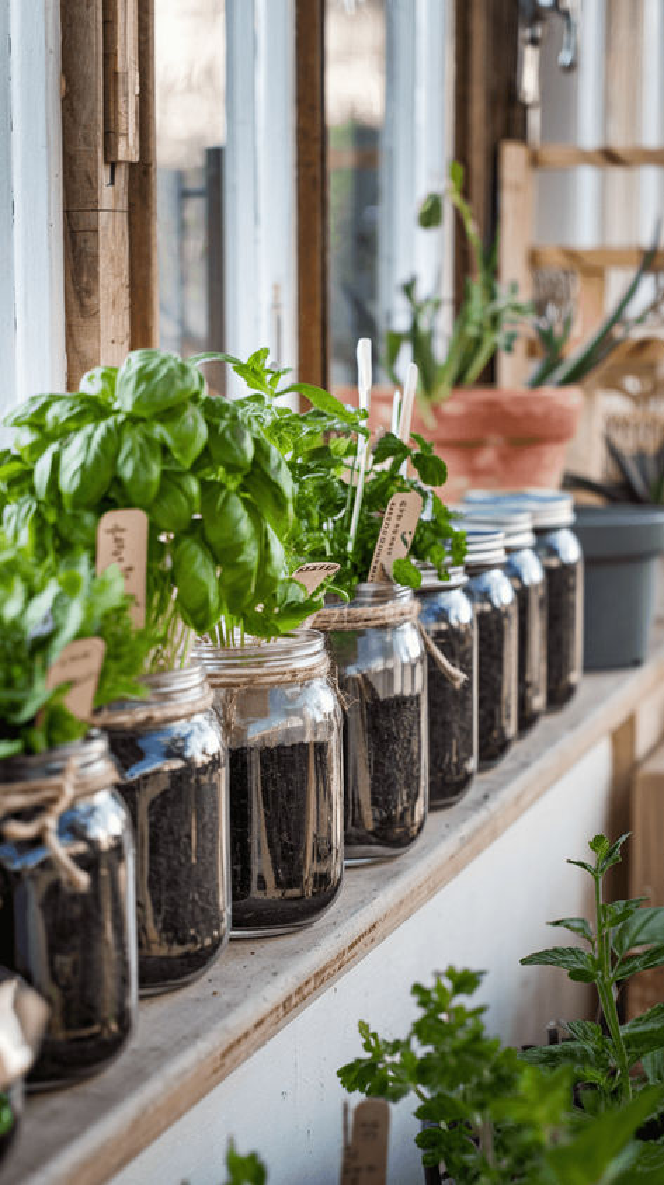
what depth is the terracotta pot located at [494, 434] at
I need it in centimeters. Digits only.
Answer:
199.3
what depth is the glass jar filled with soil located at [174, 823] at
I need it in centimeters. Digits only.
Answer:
117.2
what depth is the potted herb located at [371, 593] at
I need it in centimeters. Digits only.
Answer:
139.0
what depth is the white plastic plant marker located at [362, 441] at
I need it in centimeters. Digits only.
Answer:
138.8
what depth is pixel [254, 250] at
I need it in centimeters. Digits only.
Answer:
183.7
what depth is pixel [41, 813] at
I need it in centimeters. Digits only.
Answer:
106.9
